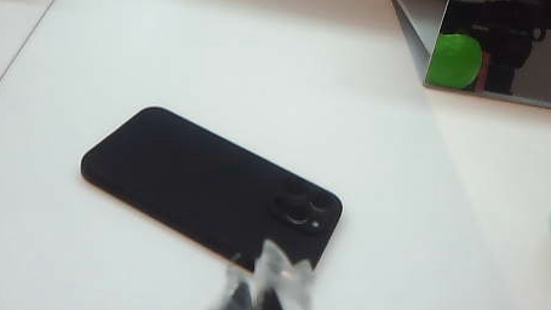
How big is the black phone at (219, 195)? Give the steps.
Physical span: about 16.1 cm
Edge pixels: (106, 138), (323, 248)
Apparent span = sqrt((323 - 106)^2 + (248 - 138)^2) = 243 px
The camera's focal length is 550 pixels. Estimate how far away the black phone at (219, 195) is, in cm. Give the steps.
Depth = focal length * physical span / apparent span = 550 * 16.1 / 243 = 36.4 cm
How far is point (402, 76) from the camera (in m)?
0.540
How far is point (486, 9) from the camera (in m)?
0.514
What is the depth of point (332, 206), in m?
0.366
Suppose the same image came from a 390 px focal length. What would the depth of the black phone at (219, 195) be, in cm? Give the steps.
Depth = focal length * physical span / apparent span = 390 * 16.1 / 243 = 25.8 cm
